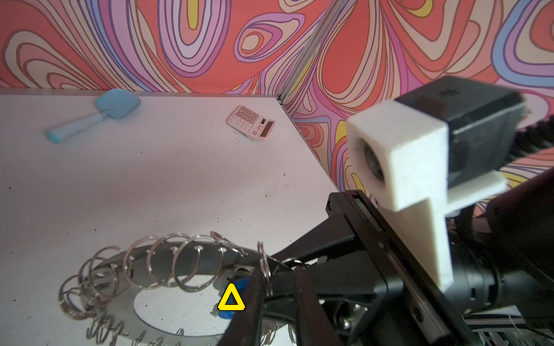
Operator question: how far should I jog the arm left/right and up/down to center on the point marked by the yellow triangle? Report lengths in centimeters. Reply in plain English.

The planar move that aligns the end effector with the point marked by the yellow triangle is 2.6 centimetres to the left and 2.1 centimetres down.

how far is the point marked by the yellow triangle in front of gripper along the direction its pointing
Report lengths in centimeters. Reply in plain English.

Moving straight along its axis, the tool tip reaches the level of the point marked by the yellow triangle after 0.7 centimetres.

